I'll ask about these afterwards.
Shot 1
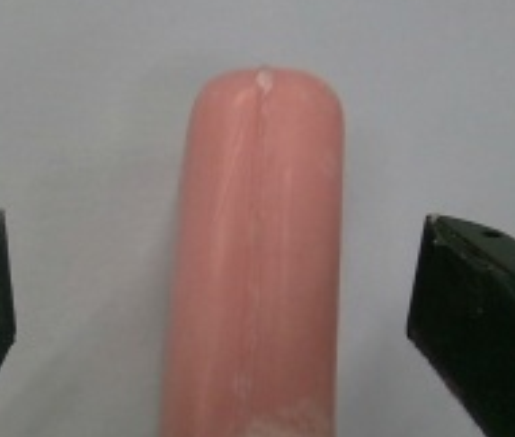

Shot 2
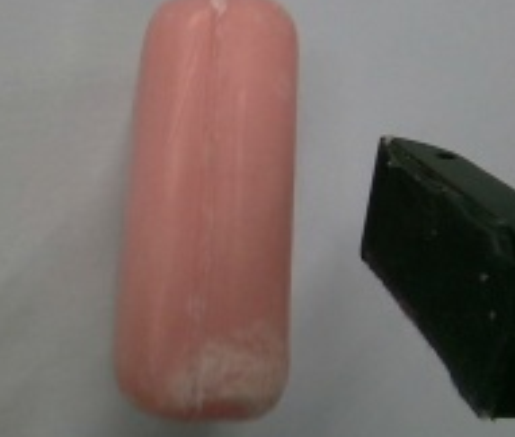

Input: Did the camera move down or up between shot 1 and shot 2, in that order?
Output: down
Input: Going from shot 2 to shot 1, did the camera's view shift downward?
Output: no
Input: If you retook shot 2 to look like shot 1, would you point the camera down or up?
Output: up
